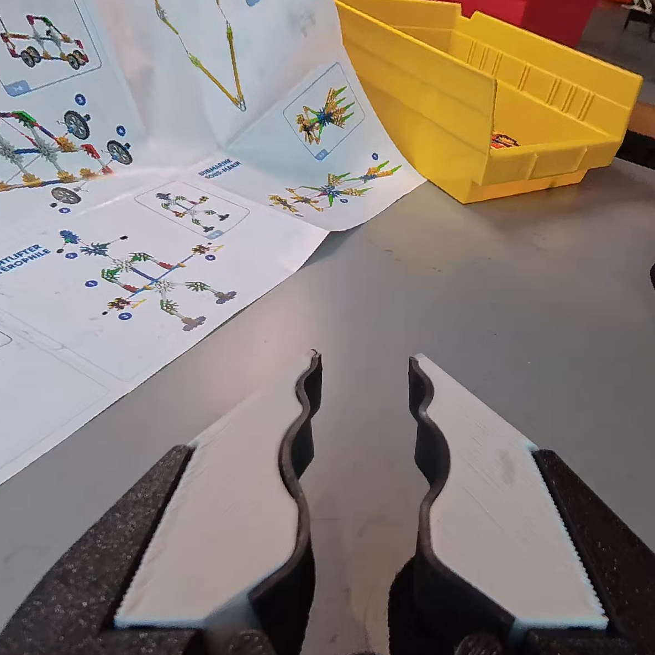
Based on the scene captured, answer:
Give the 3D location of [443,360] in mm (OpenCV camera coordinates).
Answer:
(74, 24, 270)

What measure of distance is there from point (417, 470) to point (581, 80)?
500mm

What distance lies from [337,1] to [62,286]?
407 mm

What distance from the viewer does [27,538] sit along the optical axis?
0.171 m

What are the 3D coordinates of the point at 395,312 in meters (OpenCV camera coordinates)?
(0.049, -0.006, 0.304)

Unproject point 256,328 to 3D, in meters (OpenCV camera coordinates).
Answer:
(-0.040, 0.005, 0.278)

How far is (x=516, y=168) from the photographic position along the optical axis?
0.420 m

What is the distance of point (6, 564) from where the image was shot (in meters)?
0.163

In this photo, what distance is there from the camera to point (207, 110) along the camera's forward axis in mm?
435

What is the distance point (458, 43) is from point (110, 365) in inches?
24.05

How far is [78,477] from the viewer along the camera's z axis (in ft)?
0.631

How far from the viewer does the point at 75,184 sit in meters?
0.373

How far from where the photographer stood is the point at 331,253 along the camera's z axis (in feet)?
1.157

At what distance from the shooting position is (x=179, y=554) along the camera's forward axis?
6.9 cm

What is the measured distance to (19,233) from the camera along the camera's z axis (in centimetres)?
32.6
